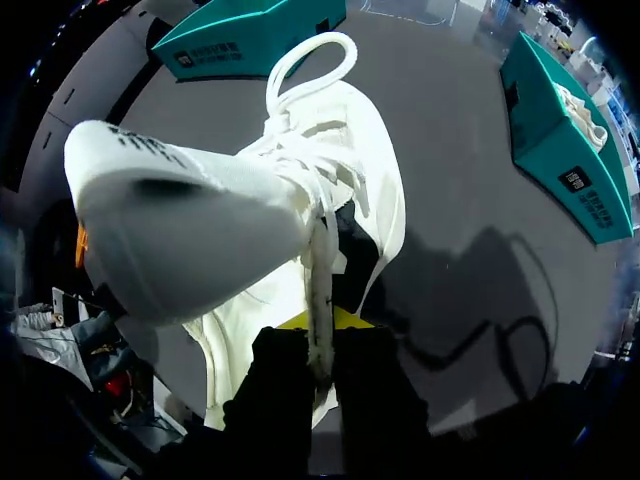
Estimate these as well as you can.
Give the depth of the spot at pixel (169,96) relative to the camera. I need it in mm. 353 millimetres
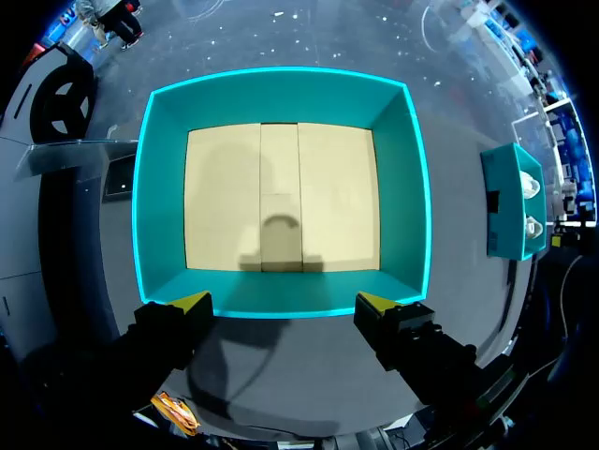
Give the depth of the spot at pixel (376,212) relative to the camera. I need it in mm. 335 millimetres
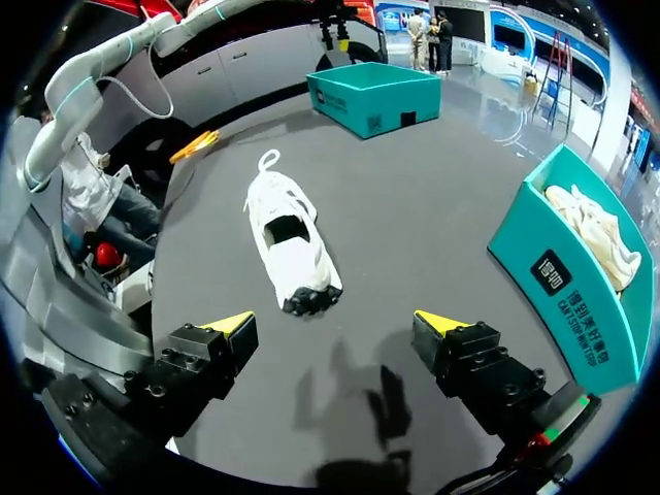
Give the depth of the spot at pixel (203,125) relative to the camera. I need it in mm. 1963 millimetres
